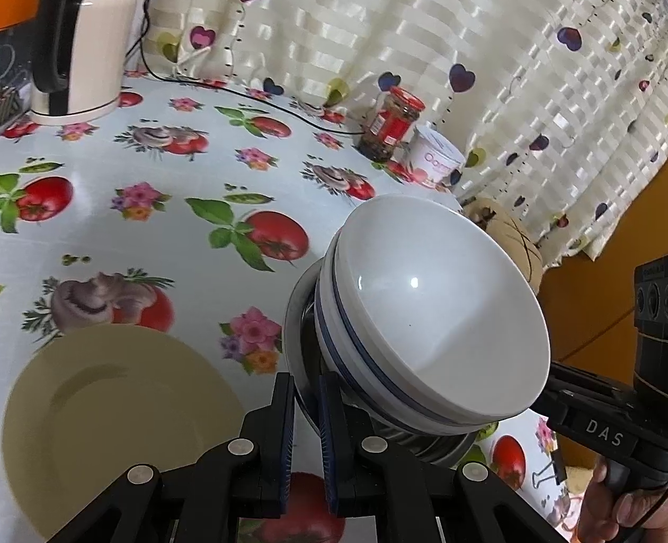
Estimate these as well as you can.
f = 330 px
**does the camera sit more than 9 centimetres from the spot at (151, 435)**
Yes.

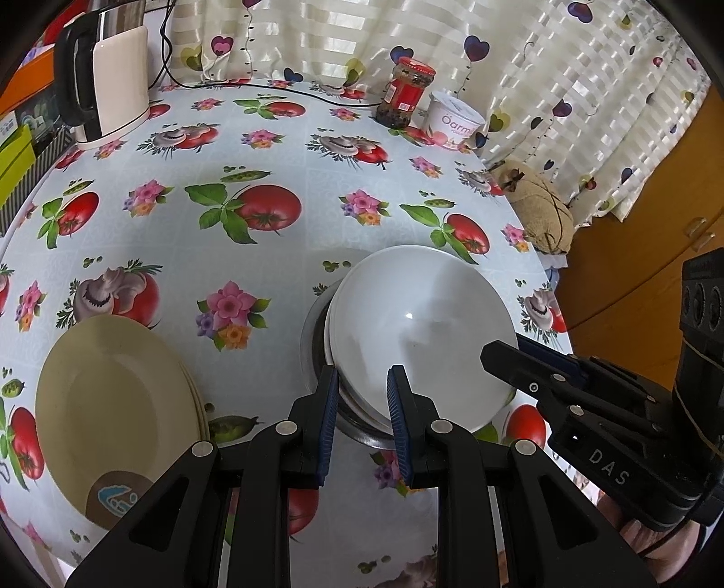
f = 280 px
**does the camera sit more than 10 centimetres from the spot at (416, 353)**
Yes.

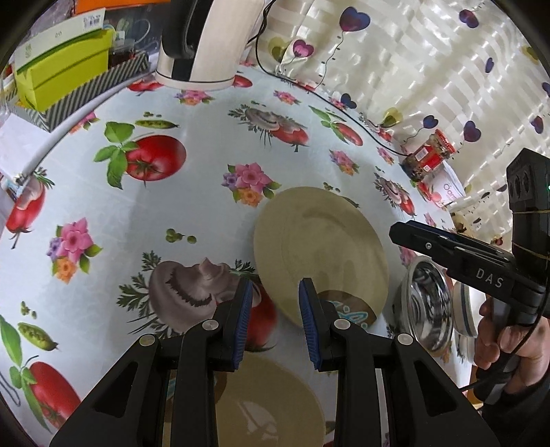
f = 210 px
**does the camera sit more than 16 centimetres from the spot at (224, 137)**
Yes.

